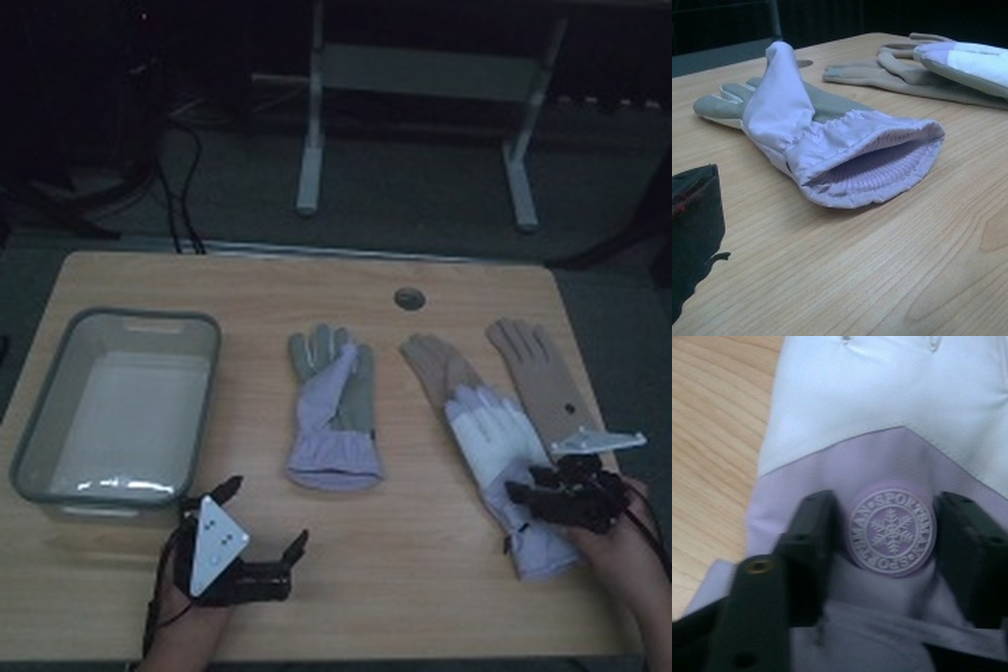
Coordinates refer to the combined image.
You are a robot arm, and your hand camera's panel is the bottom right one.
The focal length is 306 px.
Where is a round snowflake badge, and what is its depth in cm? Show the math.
Location: (892, 530)
Edges: (891, 487), (891, 573)
Size in the image = 573 − 487 = 86 px
Actual size ≈ 2.5 cm
Distance = focal length × actual size ÷ size in the image = 306 × 2.5 ÷ 86 = 8.9 cm
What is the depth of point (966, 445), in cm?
10.9
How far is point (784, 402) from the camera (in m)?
0.10
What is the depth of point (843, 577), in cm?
9.2
